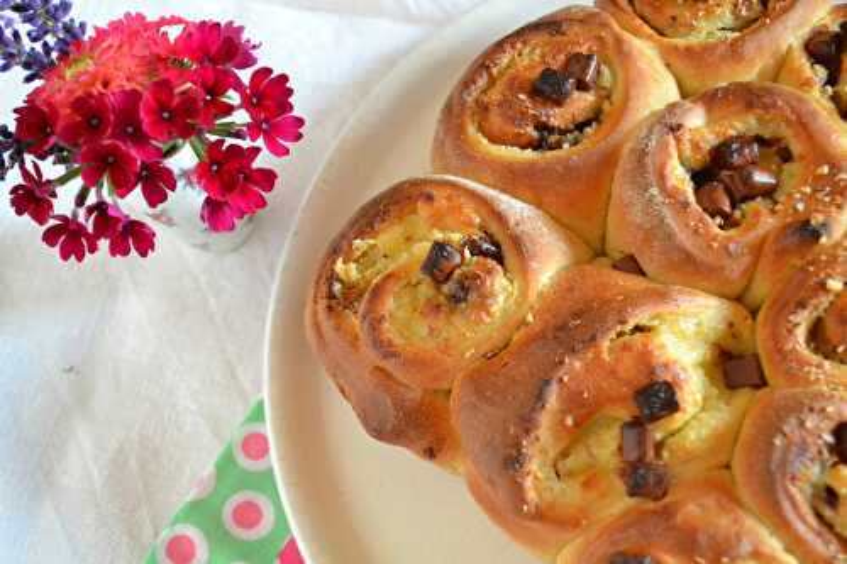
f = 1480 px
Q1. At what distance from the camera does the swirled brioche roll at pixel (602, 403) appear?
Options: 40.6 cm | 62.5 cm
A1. 40.6 cm

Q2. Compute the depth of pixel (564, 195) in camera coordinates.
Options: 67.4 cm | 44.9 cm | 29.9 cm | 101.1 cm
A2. 44.9 cm

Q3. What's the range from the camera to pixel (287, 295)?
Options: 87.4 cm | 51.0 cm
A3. 51.0 cm

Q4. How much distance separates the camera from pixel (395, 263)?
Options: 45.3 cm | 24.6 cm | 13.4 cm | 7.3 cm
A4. 45.3 cm

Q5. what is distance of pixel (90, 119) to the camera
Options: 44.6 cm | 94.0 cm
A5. 44.6 cm

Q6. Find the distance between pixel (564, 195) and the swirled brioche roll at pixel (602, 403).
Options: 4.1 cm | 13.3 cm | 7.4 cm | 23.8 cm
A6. 7.4 cm

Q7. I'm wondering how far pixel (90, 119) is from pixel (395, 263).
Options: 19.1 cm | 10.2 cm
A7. 10.2 cm

